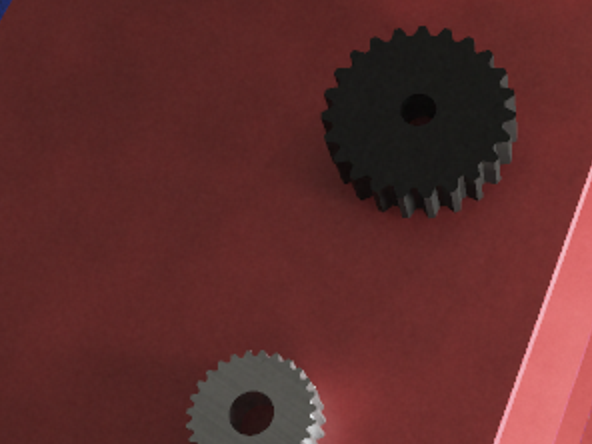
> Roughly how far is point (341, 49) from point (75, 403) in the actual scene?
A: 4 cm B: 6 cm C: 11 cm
C
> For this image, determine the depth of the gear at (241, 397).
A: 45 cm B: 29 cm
B
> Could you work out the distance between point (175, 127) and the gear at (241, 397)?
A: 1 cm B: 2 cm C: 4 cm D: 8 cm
D
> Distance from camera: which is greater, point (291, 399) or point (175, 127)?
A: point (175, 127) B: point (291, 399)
A
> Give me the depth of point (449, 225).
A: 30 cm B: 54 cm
A
